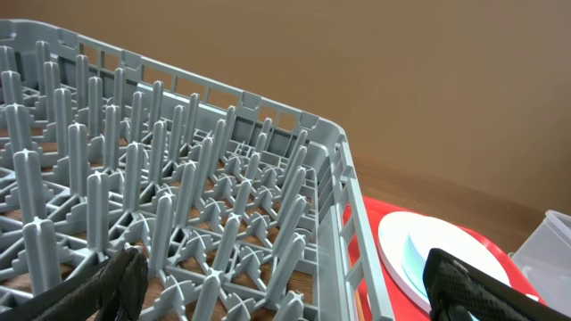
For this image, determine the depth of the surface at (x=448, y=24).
Maybe 20 in.
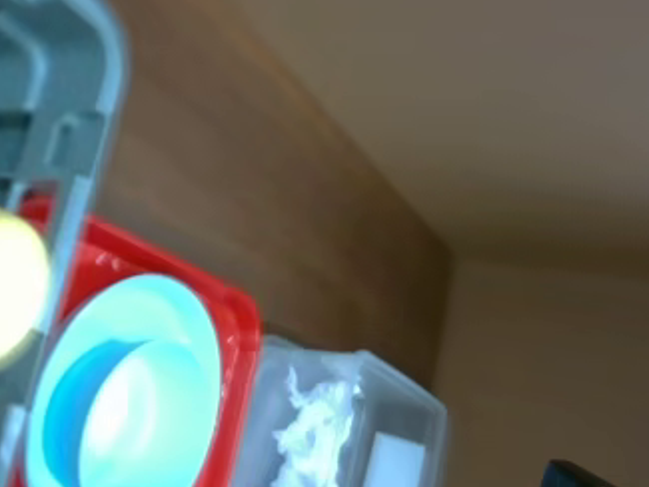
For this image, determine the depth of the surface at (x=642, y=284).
Maybe 39 in.
